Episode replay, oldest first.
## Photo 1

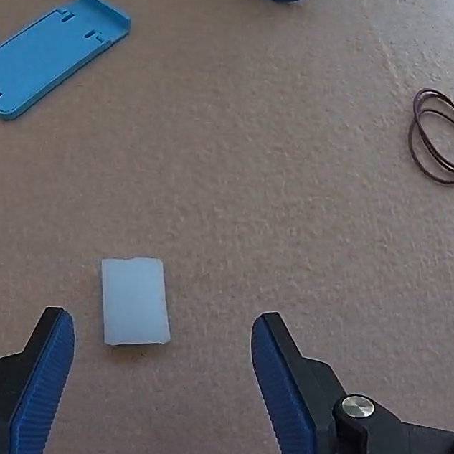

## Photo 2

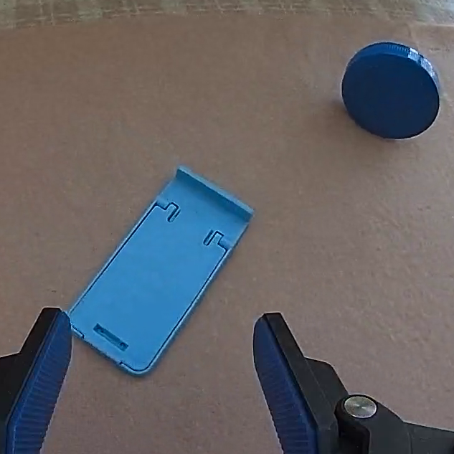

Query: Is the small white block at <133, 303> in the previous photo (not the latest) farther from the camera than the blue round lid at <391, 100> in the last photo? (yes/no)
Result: No
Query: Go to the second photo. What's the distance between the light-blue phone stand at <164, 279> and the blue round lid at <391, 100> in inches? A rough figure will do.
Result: 5 inches
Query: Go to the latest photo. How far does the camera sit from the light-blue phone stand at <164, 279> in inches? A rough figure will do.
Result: 6 inches
